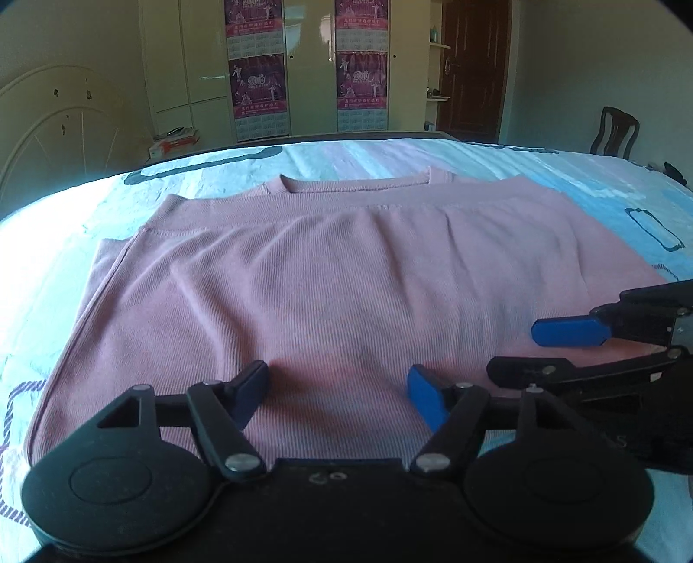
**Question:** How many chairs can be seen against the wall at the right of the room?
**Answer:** One

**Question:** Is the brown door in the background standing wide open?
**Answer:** No

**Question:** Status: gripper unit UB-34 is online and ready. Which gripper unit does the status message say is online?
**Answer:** UB-34

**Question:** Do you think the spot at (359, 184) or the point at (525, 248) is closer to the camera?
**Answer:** Of the two, the spot at (359, 184) and the point at (525, 248), the one nearest the camera is the point at (525, 248).

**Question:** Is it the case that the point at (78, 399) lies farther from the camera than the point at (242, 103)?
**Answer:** no

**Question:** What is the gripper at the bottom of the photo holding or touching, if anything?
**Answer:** Nothing clearly in its grip

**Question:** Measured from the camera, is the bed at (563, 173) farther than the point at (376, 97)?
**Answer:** no

